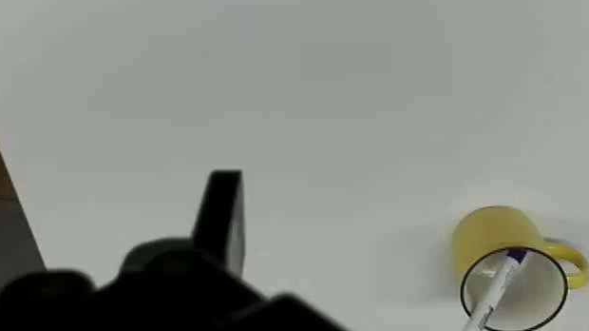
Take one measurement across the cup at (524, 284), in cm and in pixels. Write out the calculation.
Actual size ~ 11.3 cm
Endpoints: (513, 208), (532, 330)
Size in pixels = sqrt((532 - 513)**2 + (330 - 208)**2) = 123 px
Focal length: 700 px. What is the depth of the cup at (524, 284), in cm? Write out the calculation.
Distance from the camera = focal length * actual size / size in pixels = 700 * 11.3 / 123 = 64.3 cm
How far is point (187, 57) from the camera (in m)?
0.645
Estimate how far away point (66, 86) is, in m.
0.660
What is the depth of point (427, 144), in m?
0.670
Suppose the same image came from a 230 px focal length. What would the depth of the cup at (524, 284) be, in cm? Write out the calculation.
Distance from the camera = focal length * actual size / size in pixels = 230 * 11.3 / 123 = 21.1 cm
